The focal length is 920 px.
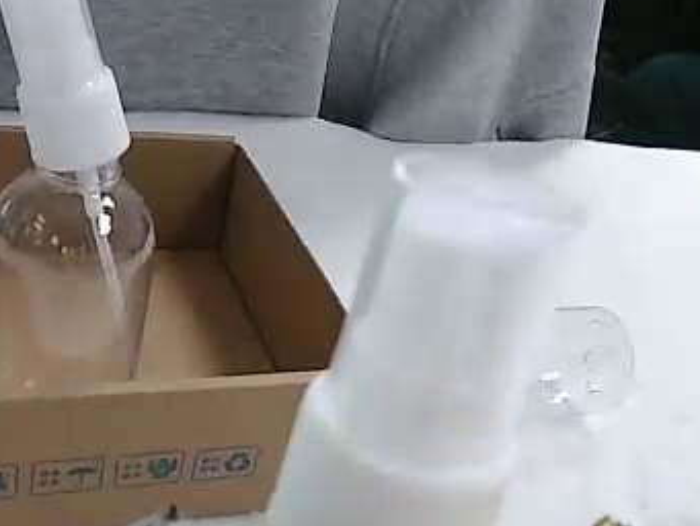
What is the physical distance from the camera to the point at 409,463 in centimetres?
9.2

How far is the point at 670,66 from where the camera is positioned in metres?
1.875

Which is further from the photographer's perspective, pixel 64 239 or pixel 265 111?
pixel 265 111

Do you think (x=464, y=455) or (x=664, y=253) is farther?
(x=664, y=253)

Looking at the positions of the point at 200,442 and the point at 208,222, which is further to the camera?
the point at 208,222

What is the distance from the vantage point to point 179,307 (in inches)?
14.02

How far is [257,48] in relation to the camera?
0.481 meters

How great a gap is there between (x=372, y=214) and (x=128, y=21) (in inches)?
5.90

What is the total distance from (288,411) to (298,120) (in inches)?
11.35

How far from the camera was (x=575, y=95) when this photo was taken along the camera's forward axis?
562 millimetres

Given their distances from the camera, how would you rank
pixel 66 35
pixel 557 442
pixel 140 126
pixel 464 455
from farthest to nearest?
pixel 140 126, pixel 557 442, pixel 66 35, pixel 464 455

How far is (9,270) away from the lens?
0.729ft

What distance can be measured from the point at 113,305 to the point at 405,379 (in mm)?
151

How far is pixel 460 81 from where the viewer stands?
20.38 inches

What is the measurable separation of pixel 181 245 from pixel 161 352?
0.233ft

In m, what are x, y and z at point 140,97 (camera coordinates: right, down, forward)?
(-0.106, -0.084, 0.471)

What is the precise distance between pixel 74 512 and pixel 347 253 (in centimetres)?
19.6

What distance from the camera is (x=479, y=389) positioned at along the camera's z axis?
91 mm

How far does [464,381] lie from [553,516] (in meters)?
0.237

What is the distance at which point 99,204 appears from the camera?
21.6cm

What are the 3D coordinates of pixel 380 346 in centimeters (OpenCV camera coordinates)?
(0.3, 0.8, 9.2)

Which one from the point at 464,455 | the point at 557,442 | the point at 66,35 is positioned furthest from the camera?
the point at 557,442

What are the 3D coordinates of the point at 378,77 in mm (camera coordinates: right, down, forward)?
(15, -100, 519)
